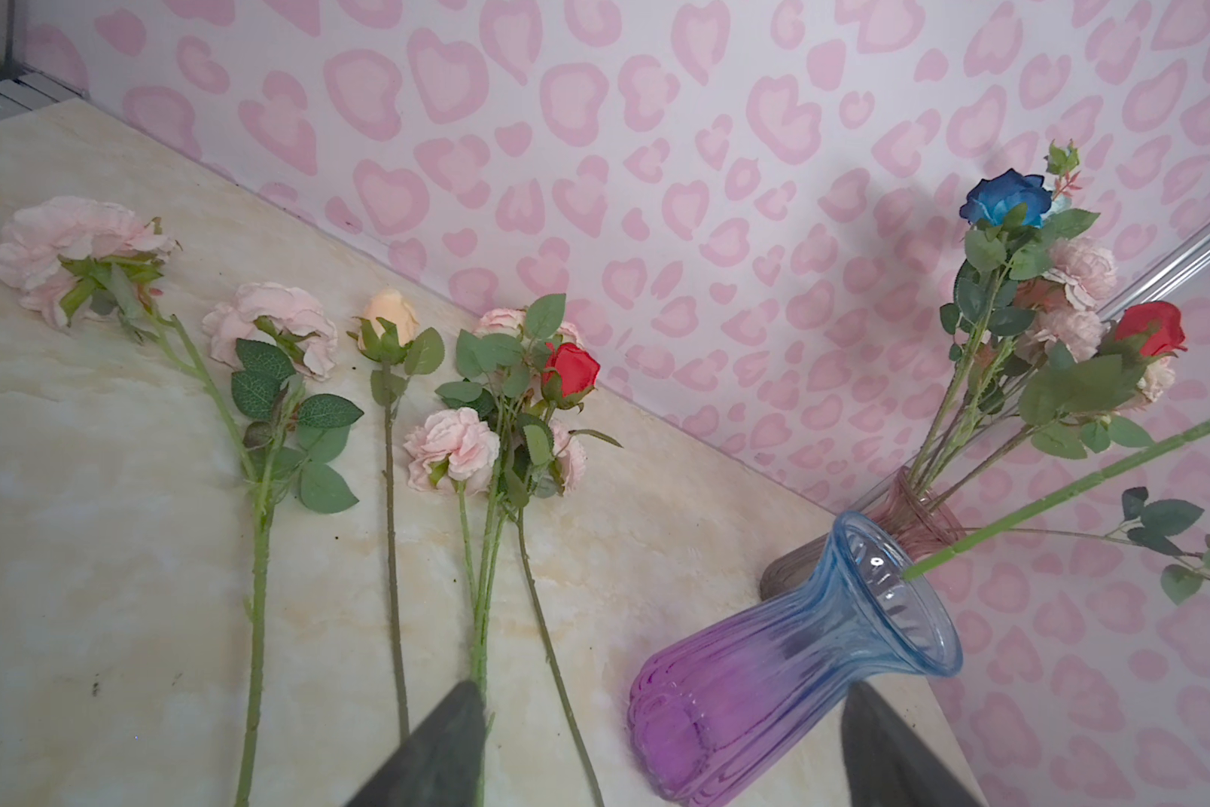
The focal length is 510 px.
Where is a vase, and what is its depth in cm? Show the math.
Position in the image: (734, 692)
Edge pixels: (632, 744), (923, 580)
Span in the image = sqrt((923 - 632)**2 + (744 - 580)**2) = 334 px
Actual span ~ 22.9 cm
Depth = focal length * actual span / span in the image = 510 * 22.9 / 334 = 35.0 cm
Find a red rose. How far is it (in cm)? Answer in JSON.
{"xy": [1151, 319], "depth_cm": 46.9}
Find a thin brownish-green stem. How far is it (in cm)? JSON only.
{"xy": [574, 727], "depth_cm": 35.3}
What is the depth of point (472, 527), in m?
0.408
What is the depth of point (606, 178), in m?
0.566
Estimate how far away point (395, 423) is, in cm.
42.5
